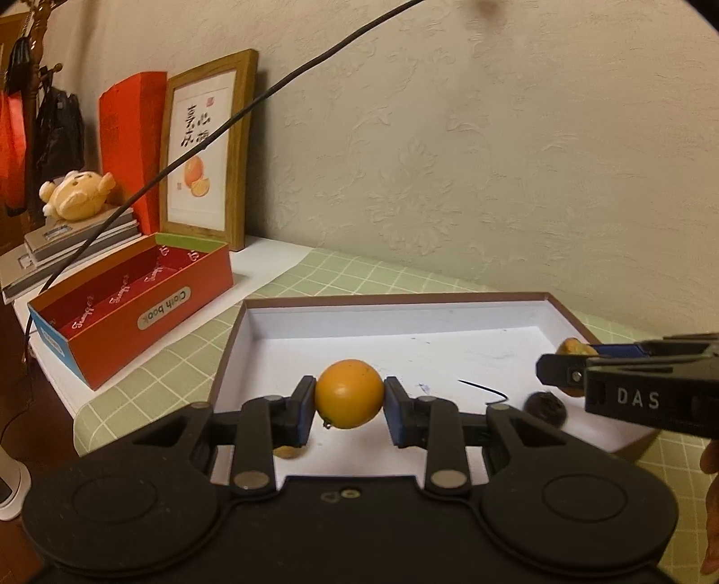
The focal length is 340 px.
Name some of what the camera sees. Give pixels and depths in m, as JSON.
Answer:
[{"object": "plush toy", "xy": [77, 193], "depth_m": 0.506}, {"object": "dark round fruit", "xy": [546, 407], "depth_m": 0.220}, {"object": "open red box", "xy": [135, 306], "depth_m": 0.282}, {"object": "shallow white box", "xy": [405, 324], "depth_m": 0.333}]

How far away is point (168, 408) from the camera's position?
0.239m

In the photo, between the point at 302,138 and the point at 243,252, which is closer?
the point at 302,138

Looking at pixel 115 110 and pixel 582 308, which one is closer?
pixel 582 308

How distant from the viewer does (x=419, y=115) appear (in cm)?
39.5

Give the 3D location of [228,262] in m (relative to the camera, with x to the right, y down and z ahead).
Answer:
(-0.158, -0.057, 0.407)

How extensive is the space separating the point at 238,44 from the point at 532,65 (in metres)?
0.489

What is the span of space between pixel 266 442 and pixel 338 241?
0.488 meters

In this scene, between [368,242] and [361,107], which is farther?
[368,242]

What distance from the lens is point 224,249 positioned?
1.297 feet

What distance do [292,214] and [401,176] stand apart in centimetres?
20.9

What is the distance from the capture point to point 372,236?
0.512 metres

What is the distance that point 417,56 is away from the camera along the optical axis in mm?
353

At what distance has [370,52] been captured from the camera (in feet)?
1.231

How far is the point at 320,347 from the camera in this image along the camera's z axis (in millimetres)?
318

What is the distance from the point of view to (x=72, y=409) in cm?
22.3

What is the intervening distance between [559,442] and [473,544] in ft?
0.144

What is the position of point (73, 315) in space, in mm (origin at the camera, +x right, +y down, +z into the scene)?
(-378, 12, 338)
